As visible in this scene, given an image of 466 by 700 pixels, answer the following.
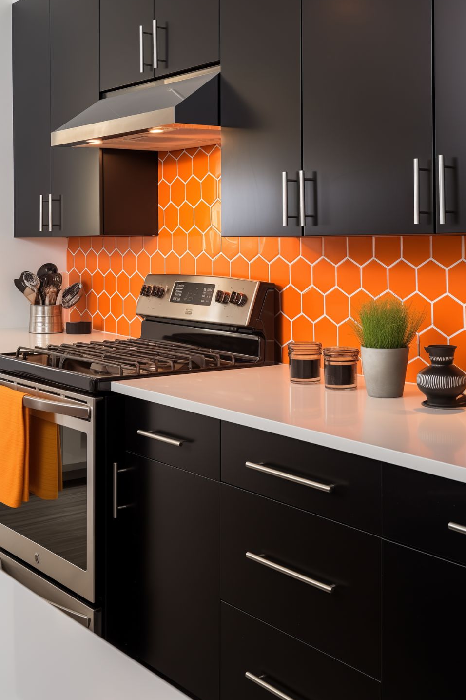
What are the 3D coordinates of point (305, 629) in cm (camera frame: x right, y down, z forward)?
(17, 64, 188)

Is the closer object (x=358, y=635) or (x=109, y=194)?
(x=358, y=635)

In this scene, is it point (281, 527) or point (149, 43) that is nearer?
point (281, 527)

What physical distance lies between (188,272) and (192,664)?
160 cm

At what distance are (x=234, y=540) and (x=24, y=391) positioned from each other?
3.51ft

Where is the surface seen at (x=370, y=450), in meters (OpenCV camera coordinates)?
(0.28, 0.21, 1.67)

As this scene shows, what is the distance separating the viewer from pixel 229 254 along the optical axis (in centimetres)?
310

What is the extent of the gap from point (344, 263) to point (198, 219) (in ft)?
2.76

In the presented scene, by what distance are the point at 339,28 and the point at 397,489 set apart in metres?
1.25

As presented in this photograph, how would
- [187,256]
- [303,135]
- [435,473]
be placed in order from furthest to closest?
[187,256] → [303,135] → [435,473]

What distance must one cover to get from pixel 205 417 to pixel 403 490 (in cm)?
67

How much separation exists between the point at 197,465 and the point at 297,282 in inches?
34.6

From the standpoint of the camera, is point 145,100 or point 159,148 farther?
point 159,148

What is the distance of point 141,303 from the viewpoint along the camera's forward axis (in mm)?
3363

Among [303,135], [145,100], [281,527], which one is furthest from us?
[145,100]

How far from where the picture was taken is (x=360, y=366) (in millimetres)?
2663

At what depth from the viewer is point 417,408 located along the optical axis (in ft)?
6.78

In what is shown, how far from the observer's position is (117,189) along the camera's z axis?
11.1ft

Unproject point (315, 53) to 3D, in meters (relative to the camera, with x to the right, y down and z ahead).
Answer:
(0.23, -0.82, 2.24)

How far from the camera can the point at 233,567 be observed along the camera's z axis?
2.08 m

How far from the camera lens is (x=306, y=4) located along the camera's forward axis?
7.40 feet

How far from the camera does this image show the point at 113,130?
2817mm

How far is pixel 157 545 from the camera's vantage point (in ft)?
7.73
